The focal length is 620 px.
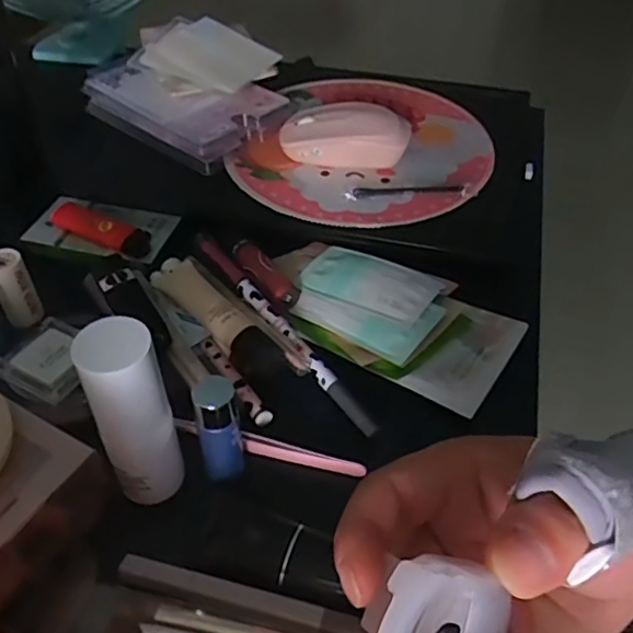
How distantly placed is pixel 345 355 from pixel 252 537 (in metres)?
0.120

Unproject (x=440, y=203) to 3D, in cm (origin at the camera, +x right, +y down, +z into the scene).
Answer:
(8.9, -8.1, 44.5)

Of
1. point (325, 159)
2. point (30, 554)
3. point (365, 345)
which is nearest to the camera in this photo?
point (30, 554)

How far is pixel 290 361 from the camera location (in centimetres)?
35.4

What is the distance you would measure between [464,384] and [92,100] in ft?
1.271

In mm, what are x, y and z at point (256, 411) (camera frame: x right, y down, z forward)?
(-33, 52, 343)

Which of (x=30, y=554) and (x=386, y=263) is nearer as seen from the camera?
(x=30, y=554)

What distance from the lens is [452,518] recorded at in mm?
209

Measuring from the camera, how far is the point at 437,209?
444 millimetres

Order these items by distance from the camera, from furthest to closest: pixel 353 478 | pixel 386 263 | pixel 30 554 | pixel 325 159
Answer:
1. pixel 325 159
2. pixel 386 263
3. pixel 353 478
4. pixel 30 554

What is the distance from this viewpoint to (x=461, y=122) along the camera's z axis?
1.707 feet

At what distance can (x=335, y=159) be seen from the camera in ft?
1.530

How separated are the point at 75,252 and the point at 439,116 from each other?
312 millimetres

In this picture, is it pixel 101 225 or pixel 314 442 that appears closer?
pixel 314 442

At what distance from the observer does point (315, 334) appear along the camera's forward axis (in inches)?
15.08

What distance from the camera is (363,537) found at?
0.587 ft

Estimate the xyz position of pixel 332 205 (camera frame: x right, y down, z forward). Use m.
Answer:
(0.011, -0.079, 0.445)

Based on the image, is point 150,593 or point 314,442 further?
point 314,442

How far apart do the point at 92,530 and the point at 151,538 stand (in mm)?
28

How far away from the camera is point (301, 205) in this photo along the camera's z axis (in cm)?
44.3

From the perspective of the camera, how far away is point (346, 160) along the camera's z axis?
0.466m

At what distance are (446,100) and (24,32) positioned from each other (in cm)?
45.0

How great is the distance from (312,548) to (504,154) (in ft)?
1.203
